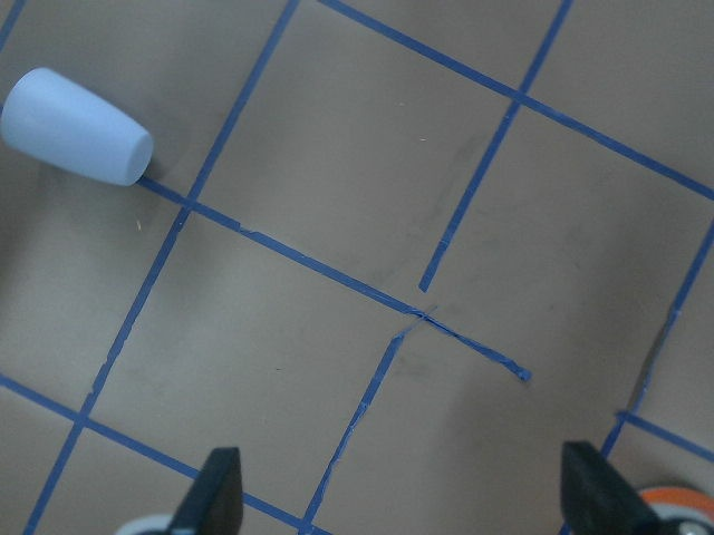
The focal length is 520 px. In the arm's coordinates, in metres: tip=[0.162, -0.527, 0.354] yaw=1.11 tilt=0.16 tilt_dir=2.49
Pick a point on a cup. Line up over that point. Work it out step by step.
Cup: at (56, 122)
Going straight down, the gripper lands at: (365, 347)
Offset right in the picture ~ -0.259 m
Offset up in the picture ~ 0.204 m
Picture right, in the arm's axes = (cos(yaw), sin(yaw)) = (cos(1.11), sin(1.11)) = (0.445, 0.896)
Picture up, in the arm's axes = (-sin(yaw), cos(yaw)) = (-0.896, 0.445)
Move = offset right * picture right + offset up * picture up = -0.259 * (0.445, 0.896) + 0.204 * (-0.896, 0.445) = (-0.298, -0.141) m
New position = tip + move = (0.162, -0.527) + (-0.298, -0.141) = (-0.136, -0.668) m
Length of the move = sqrt((-0.298)**2 + (-0.141)**2) = 0.330 m
Already lined up (within 0.02 m)? 0.330 >= 0.02, so no
